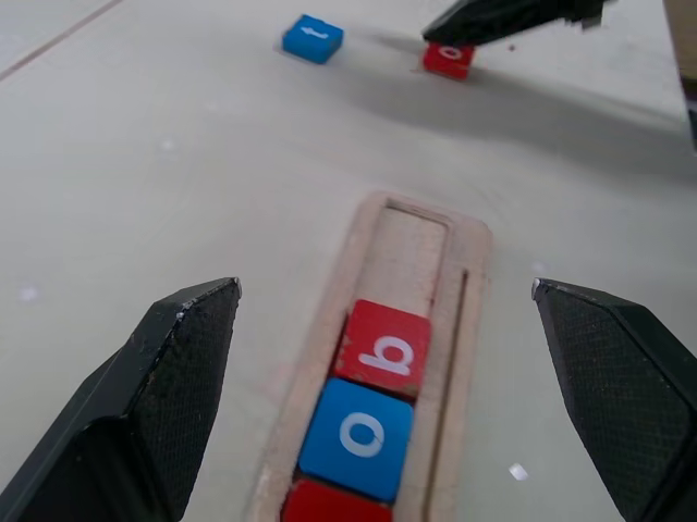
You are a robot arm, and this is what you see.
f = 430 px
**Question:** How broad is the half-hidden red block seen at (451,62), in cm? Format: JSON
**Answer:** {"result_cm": 1.9}

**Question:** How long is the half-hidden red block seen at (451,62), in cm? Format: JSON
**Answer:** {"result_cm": 3.1}

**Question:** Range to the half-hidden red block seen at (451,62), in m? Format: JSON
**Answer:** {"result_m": 0.278}

